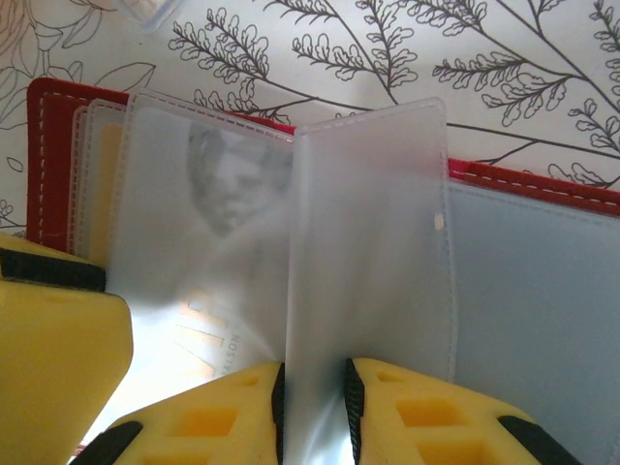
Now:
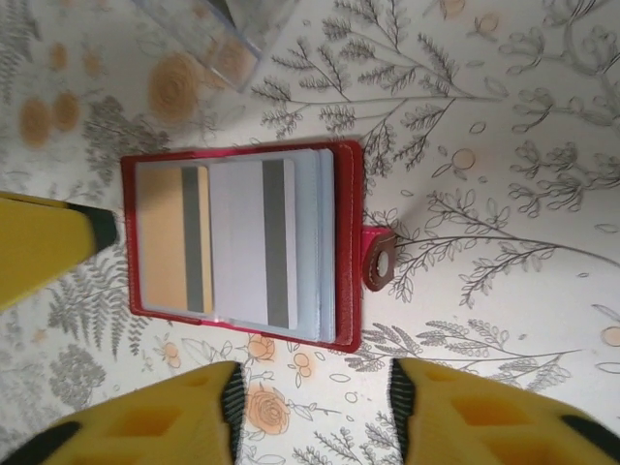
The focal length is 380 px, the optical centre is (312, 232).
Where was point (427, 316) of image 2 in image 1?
out of view
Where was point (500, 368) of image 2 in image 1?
out of view
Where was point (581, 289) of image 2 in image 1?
out of view
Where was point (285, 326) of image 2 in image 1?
out of view
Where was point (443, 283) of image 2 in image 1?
out of view
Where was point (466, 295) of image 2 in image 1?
out of view
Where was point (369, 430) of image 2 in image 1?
out of view
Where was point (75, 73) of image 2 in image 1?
out of view
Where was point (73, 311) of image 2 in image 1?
out of view
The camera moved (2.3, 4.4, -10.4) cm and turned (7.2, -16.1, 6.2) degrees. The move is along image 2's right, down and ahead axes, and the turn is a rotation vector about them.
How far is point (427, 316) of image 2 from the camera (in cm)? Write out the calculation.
Same point in image 1: out of view, so can't triangulate
Estimated depth ≈ 17.4 cm
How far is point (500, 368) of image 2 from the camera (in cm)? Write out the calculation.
Same point in image 1: out of view, so can't triangulate
Estimated depth ≈ 16.2 cm
